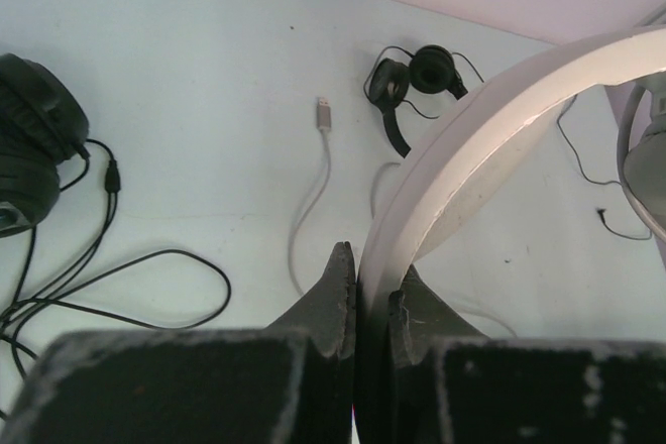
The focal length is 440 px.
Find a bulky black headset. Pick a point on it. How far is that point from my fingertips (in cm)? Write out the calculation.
Where the fingertips would meet: at (375, 254), depth ≈ 14.9 cm
Bulky black headset: at (6, 160), depth ≈ 33.5 cm
Forward = object depth - fingertip depth = 33.5 - 14.9 = 18.6 cm
Right of the fingertips ≈ -29.1 cm
Down from the fingertips ≈ -5.0 cm
Total distance = sqrt(forward^2 + right^2 + down^2) = sqrt(18.6^2 + (-29.1)^2 + (-5.0)^2) = 34.9 cm
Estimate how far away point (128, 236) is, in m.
0.438
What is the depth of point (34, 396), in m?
0.031
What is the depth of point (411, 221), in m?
0.097
